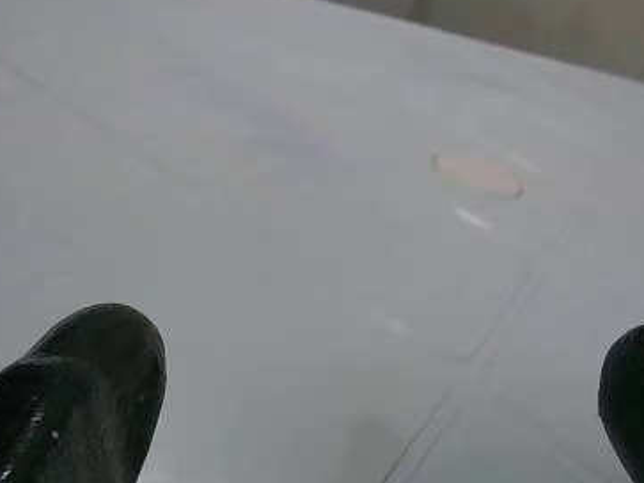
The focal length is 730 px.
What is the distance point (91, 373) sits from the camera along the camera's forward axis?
7.7cm

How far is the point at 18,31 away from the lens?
397 mm

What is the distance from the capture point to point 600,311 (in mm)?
287

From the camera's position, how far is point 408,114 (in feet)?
1.504

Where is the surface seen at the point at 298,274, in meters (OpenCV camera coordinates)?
(-0.008, 0.011, 0.248)

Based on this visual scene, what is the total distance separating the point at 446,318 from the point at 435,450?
0.223ft

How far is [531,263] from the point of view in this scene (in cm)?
30.8

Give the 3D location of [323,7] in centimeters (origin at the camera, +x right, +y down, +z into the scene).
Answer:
(0.3, -22.6, 71.0)

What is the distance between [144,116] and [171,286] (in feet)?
0.462

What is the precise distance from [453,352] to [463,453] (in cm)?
4.7

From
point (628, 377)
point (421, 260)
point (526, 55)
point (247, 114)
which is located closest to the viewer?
point (628, 377)

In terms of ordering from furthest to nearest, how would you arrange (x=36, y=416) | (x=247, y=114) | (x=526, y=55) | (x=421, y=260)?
(x=526, y=55), (x=247, y=114), (x=421, y=260), (x=36, y=416)

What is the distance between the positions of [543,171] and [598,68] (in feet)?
2.319

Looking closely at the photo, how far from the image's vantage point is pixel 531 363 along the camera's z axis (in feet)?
0.778

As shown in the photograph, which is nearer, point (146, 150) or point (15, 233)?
point (15, 233)

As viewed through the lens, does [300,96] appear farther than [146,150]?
Yes

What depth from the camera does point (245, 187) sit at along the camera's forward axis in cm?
29.8

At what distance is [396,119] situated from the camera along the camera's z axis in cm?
44.0

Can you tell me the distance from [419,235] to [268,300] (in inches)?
3.82

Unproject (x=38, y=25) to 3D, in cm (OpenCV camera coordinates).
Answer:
(-16.1, -12.2, 41.5)

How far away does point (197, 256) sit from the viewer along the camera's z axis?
241 millimetres

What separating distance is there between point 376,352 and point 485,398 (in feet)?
0.116

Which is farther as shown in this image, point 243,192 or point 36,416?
point 243,192
